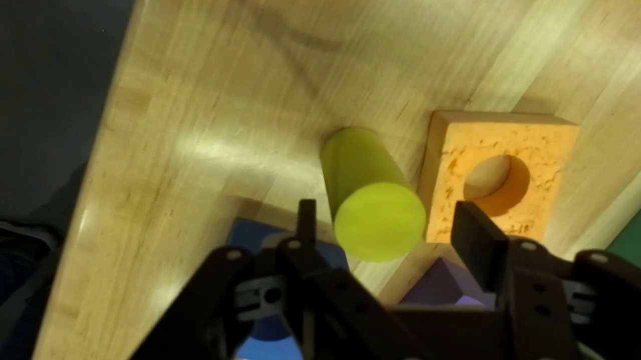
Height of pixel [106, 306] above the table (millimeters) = 0
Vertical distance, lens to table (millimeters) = 197
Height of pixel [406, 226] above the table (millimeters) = 75
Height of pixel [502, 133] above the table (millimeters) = 21
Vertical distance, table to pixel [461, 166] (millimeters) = 22
